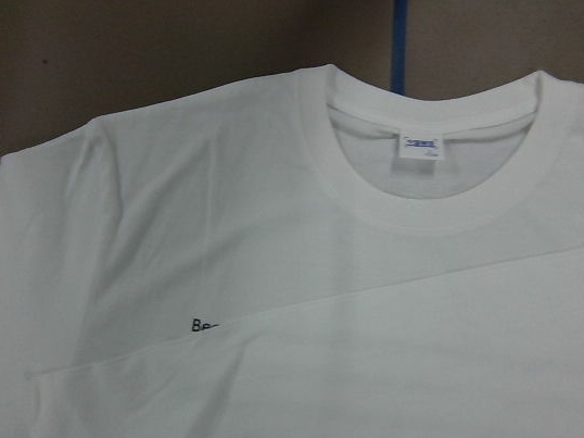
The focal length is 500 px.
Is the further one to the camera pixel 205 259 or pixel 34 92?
pixel 34 92

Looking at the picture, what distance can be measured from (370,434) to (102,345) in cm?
19.0

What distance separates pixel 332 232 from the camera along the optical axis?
351mm

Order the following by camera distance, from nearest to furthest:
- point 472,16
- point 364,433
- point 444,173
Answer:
1. point 364,433
2. point 444,173
3. point 472,16

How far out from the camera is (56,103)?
0.394 meters

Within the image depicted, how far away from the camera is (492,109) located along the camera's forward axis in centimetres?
35.9

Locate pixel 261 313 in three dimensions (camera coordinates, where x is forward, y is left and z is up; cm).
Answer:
(34.3, 2.1, -6.5)

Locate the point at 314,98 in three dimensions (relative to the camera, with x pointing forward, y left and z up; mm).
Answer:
(371, -16, 89)

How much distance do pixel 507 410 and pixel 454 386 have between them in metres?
0.035

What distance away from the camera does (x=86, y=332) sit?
1.152ft

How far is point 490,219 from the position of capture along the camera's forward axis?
13.51 inches

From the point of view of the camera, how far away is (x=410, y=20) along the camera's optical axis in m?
0.381

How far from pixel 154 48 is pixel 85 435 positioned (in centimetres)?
28.5

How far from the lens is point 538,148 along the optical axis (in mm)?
350

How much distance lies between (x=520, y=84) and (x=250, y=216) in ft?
0.713

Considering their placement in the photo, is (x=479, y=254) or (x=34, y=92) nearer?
(x=479, y=254)

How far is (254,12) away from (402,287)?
239 millimetres

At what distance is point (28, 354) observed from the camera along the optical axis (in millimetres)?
352

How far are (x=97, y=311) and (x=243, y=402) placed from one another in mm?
121

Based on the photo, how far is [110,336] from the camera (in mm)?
349

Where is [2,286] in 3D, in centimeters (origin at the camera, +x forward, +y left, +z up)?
(36.5, 20.8, -4.8)

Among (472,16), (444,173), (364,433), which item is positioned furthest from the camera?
(472,16)

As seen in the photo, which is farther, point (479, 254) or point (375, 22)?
point (375, 22)
